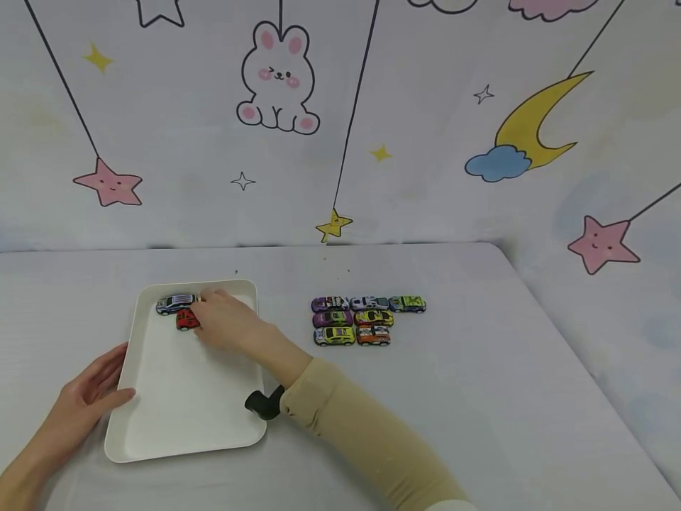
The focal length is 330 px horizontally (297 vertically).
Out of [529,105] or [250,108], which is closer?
[250,108]

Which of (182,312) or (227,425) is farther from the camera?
(182,312)

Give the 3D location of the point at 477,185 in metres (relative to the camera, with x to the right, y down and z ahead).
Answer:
(0.243, -0.140, 0.638)

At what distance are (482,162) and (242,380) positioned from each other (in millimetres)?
541

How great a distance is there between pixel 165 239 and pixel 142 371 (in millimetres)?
272

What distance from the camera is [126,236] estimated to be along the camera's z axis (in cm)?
57.0

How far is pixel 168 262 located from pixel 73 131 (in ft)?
0.93

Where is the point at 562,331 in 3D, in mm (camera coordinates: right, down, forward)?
(372, 144, 617)

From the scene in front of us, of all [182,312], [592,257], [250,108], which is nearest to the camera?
[250,108]

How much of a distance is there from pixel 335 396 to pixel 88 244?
0.55 m

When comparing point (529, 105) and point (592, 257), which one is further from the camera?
point (592, 257)

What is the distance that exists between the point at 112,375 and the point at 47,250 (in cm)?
33.7

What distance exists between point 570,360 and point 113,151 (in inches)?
31.44

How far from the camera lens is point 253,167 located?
0.52 meters

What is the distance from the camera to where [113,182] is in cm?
48.7

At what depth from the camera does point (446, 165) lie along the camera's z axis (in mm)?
586

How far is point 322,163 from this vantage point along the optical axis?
539 mm

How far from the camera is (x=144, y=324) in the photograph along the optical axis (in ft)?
1.59

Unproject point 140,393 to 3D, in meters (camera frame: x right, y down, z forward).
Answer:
(-0.270, 0.208, 0.422)

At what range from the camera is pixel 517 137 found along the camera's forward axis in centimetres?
55.5

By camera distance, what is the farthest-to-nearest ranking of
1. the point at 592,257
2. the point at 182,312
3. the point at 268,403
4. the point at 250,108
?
1. the point at 592,257
2. the point at 182,312
3. the point at 250,108
4. the point at 268,403

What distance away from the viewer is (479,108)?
50.7 centimetres

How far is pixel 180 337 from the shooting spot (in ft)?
1.61
